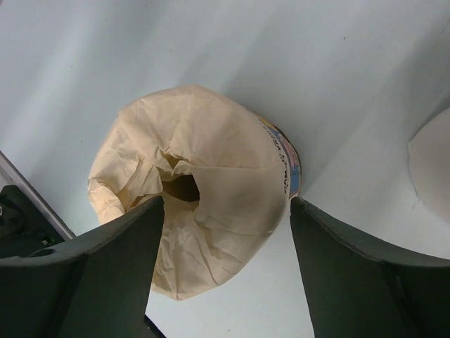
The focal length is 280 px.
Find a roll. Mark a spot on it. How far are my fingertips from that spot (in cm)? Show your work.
Where the fingertips would meet: at (226, 201), depth ~ 14.9 cm
Roll: at (211, 162), depth ~ 13.0 cm
Forward = object depth - fingertip depth = 13.0 - 14.9 = -1.9 cm
Right of the fingertips ~ -0.7 cm
Down from the fingertips ~ -2.1 cm
Total distance = sqrt(forward**2 + right**2 + down**2) = sqrt((-1.9)**2 + (-0.7)**2 + (-2.1)**2) = 2.9 cm
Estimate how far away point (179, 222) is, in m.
0.15
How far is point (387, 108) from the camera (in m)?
0.21
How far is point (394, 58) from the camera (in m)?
0.21
